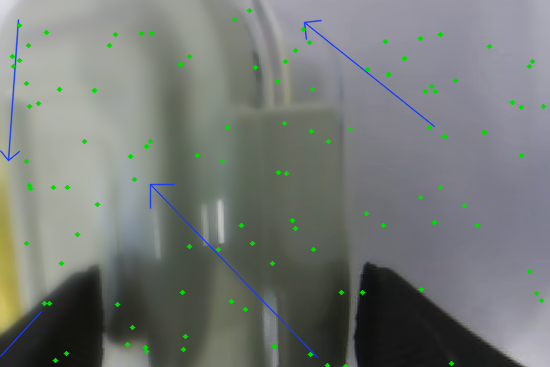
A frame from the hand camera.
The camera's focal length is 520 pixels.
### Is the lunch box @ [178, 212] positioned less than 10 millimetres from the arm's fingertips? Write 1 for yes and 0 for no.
0

